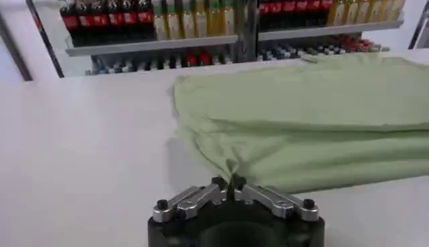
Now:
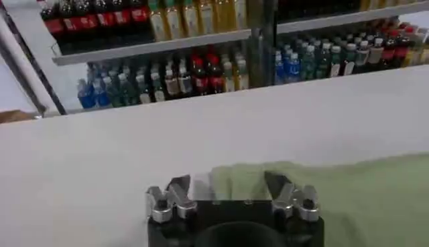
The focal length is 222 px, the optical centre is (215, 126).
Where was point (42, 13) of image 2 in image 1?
[61, 11]
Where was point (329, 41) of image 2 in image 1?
[303, 50]
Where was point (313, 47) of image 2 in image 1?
[289, 53]
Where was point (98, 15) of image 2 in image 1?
[109, 15]
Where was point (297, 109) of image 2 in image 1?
[261, 73]
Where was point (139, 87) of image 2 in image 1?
hidden
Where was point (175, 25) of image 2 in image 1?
[174, 28]
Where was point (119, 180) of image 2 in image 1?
[147, 101]
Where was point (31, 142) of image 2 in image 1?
[80, 87]
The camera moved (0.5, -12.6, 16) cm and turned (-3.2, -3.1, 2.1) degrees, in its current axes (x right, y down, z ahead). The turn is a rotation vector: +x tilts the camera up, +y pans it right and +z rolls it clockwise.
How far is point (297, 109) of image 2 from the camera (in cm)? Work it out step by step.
Same point in image 1: (261, 73)
Lens distortion: small
With the camera's turn undone = (261, 73) rotated by (3.2, 3.1, -2.1) degrees = (272, 57)
Parallax in y = 57 − 109 = -52 px
Pixels from centre = 57 − 126 = -69 px
Depth = (focal length × move down − pixels from centre × move ahead) / parallax = (222 × (-12.6) − (-69) × 16) / (-52) = (-2797.2 − (-1104)) / (-52) = -1693.2 / (-52) = 32.6 cm
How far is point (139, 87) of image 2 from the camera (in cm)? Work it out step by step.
Same point in image 1: hidden, so can't triangulate
Depth ≈ 108.6 cm
